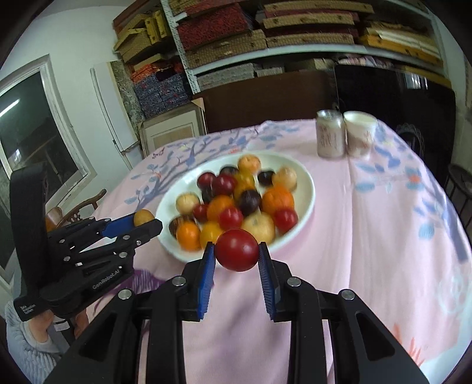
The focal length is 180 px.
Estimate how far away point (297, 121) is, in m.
0.52
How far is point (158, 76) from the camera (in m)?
1.15
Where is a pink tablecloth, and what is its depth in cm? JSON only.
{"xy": [368, 236], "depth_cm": 18.5}
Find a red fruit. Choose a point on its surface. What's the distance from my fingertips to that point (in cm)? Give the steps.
Where the fingertips would meet: at (238, 251), depth ≈ 12.9 cm
Red fruit: at (236, 250), depth ≈ 11.4 cm
Ahead = object depth - fingertip depth = 11.4 - 12.9 = -1.5 cm
Right of the fingertips ≈ -0.1 cm
Down from the fingertips ≈ -0.5 cm
Distance = sqrt(ahead^2 + right^2 + down^2) = sqrt((-1.5)^2 + (-0.1)^2 + (-0.5)^2) = 1.6 cm
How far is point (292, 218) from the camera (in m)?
0.20
